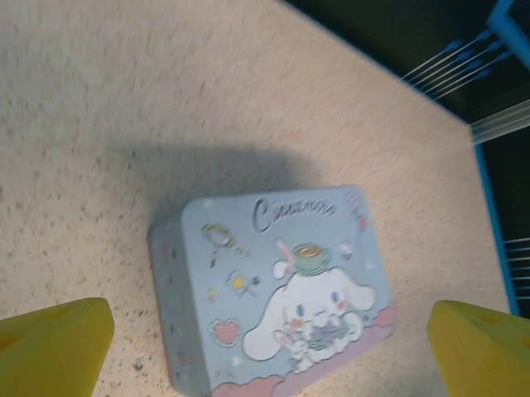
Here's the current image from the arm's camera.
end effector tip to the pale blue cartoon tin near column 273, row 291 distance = 11.7 centimetres
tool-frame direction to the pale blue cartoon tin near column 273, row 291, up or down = down
